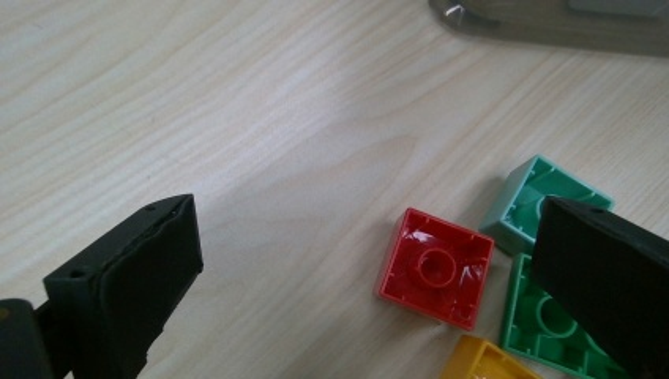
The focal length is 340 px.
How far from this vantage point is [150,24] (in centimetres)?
16.8

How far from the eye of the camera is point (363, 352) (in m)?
0.13

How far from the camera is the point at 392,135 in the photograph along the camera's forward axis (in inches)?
6.04

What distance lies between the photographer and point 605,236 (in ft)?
0.23

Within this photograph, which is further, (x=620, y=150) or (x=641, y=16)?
(x=641, y=16)

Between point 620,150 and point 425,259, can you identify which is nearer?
point 425,259

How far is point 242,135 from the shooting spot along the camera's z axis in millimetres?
151

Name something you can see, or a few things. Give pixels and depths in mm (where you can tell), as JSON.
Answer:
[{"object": "yellow brick", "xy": [482, 359], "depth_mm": 109}, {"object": "red brick", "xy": [436, 266], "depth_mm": 118}, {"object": "pale green brick", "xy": [545, 190]}]

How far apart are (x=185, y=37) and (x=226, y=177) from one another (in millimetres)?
78

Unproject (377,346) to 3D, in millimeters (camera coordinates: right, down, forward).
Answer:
(16, 58, 127)

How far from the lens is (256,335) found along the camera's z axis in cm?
12.7

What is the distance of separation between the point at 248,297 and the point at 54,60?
0.478ft

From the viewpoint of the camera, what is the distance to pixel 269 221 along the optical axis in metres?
0.14

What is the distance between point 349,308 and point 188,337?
61 mm

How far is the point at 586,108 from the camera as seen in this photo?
0.16m

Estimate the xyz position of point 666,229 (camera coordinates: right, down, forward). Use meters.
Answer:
(0.140, 0.017, 0.144)

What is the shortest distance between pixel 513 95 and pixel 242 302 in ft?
0.50

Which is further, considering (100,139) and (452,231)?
(100,139)
